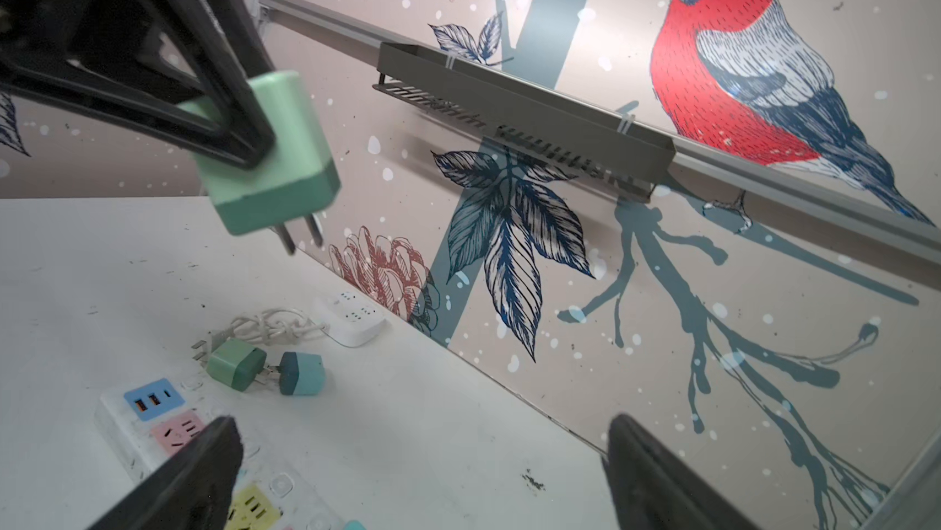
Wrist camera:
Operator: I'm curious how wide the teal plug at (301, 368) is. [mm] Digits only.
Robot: 48
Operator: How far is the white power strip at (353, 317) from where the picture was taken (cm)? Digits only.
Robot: 54.8
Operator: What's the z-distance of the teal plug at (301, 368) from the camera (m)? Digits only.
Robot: 0.422
